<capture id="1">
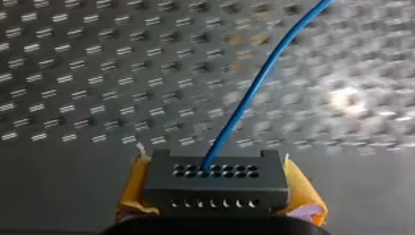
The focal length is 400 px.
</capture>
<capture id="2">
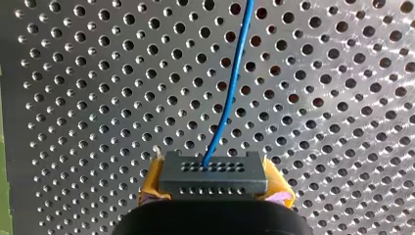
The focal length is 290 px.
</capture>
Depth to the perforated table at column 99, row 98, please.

It's about 10.3 in away.

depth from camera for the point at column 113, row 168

11.4 in, roughly.

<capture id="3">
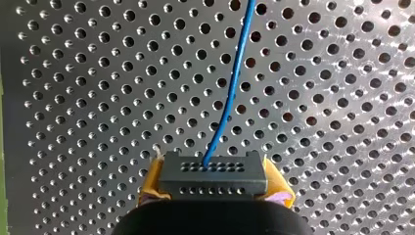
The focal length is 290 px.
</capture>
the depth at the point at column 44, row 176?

About 11.7 in from the camera.

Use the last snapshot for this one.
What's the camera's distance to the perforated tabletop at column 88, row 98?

The camera is 10.3 in from the perforated tabletop at column 88, row 98.

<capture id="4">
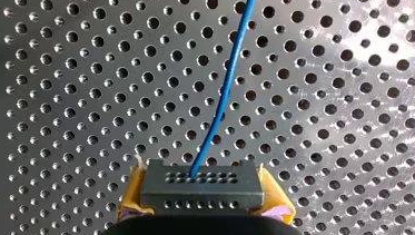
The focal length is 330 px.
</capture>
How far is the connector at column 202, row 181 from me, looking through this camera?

It's 4.6 in away.

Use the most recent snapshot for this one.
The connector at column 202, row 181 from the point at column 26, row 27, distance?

roughly 8.5 in

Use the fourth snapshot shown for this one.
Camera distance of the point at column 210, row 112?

Approximately 10.3 in.

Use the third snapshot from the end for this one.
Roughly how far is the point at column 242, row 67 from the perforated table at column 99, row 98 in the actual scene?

Approximately 5.0 in.

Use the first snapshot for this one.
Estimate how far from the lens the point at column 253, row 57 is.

Its depth is about 10.5 in.

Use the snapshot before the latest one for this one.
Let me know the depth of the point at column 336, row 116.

Around 9.8 in.

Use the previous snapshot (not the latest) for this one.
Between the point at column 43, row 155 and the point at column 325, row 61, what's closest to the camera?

That's the point at column 325, row 61.

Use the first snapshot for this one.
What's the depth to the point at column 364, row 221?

Roughly 11.0 in from the viewpoint.

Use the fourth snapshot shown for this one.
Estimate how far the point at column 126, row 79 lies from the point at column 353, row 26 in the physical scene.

Straight line: 6.7 in.

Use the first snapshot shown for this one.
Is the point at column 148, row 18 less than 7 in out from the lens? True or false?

False

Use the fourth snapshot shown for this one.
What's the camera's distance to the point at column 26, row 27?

10.1 in.

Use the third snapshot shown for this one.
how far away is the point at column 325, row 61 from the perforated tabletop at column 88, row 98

It comes to 8.0 in.

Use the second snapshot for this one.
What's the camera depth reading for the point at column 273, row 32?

9.0 in or so.

